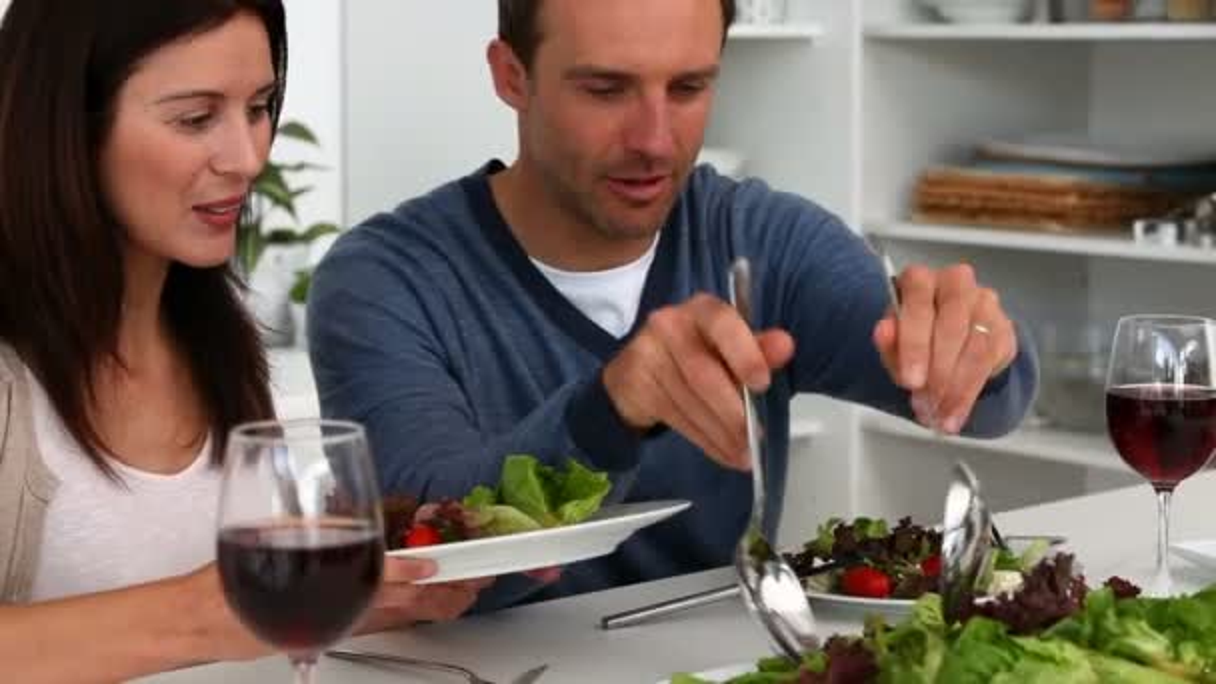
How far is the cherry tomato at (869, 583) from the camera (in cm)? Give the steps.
Opposite edges: (839, 579), (892, 582)
Real size: about 3.4 cm
Apparent size = sqrt((892 - 839)^2 + (582 - 579)^2) = 53 px
Focal length: about 3110 px
Depth = focal length * real size / apparent size = 3110 * 3.4 / 53 = 199.5 cm
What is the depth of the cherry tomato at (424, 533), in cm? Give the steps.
Opposite edges: (403, 540), (440, 536)
Real size: about 2.3 cm
Apparent size = sqrt((440 - 403)^2 + (540 - 536)^2) = 37 px
Depth = focal length * real size / apparent size = 3110 * 2.3 / 37 = 193.3 cm
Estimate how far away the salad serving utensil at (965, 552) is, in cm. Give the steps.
Opposite edges: (965, 463), (955, 621)
Real size: about 8.6 cm
Apparent size = sqrt((965 - 955)^2 + (621 - 463)^2) = 158 px
Depth = focal length * real size / apparent size = 3110 * 8.6 / 158 = 169.3 cm
